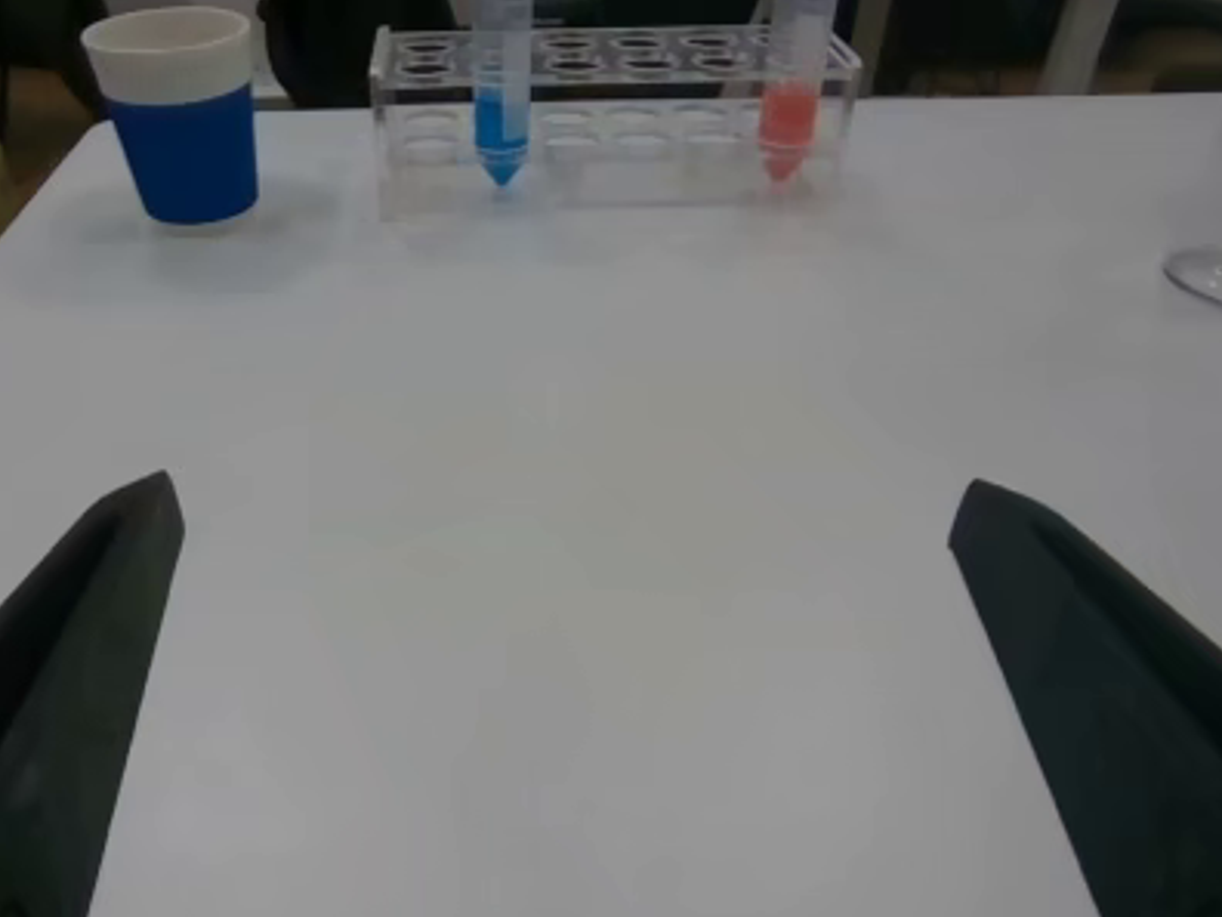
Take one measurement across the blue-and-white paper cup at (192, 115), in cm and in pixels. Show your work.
Real span ≈ 6.4 cm
Edge pixels: (112, 118), (250, 113)
Span in the image = √((250 − 112)² + (118 − 113)²) = 138 px
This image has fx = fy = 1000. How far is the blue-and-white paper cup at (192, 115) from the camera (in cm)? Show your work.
Distance from the camera = focal length × real span / span in the image = 1000 × 6.4 / 138 = 46.4 cm
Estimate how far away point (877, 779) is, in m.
0.261
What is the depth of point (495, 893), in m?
0.238
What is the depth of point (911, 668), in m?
0.289
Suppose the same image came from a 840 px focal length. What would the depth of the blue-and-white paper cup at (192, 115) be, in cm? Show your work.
Distance from the camera = focal length × real span / span in the image = 840 × 6.4 / 138 = 39.0 cm
